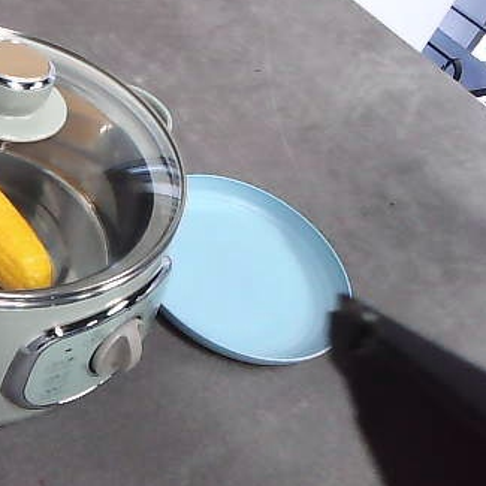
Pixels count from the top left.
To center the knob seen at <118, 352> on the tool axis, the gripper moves 1 cm left and 15 cm down.
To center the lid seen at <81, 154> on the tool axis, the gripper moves 5 cm left and 9 cm down.
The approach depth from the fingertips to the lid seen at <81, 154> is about 36 cm.
